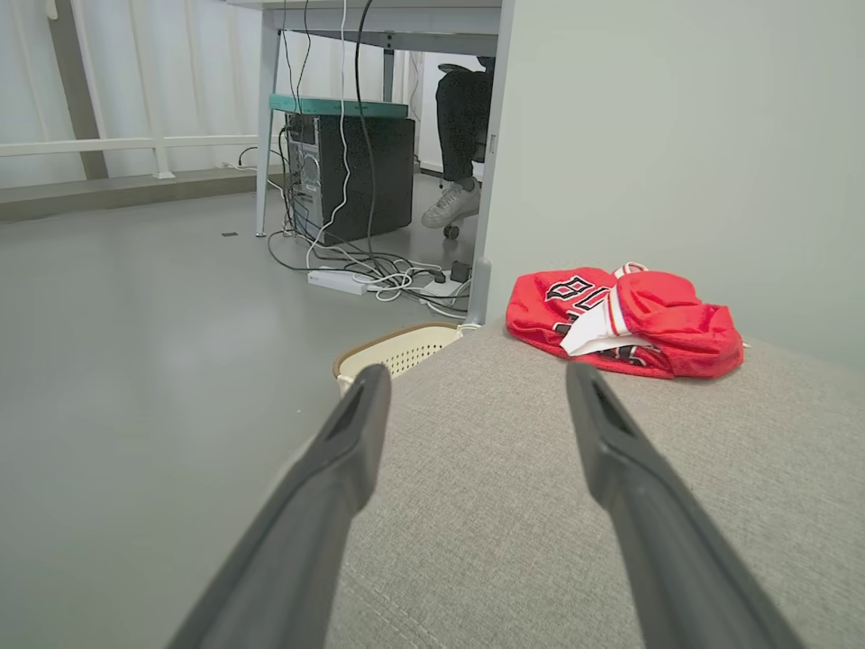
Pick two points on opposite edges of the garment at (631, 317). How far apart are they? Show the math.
Actual size ≈ 21.8 cm
Edge pixels: (510, 300), (739, 334)
Apparent size = sqrt((739 - 510)^2 + (334 - 300)^2) = 232 px
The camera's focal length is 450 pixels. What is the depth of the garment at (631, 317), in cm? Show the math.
Depth = focal length * actual size / apparent size = 450 * 21.8 / 232 = 42.3 cm
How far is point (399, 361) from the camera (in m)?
0.826
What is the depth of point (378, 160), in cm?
174.9
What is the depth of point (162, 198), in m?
1.985
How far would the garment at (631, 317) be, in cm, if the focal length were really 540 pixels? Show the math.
Depth = focal length * actual size / apparent size = 540 * 21.8 / 232 = 50.7 cm
